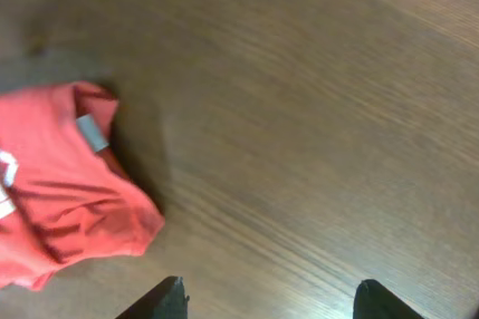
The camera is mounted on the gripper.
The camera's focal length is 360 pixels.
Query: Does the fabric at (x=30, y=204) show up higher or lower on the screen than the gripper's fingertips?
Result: higher
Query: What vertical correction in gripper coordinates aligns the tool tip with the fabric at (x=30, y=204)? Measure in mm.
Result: 96 millimeters down
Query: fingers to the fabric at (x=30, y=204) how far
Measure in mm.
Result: 312 millimeters
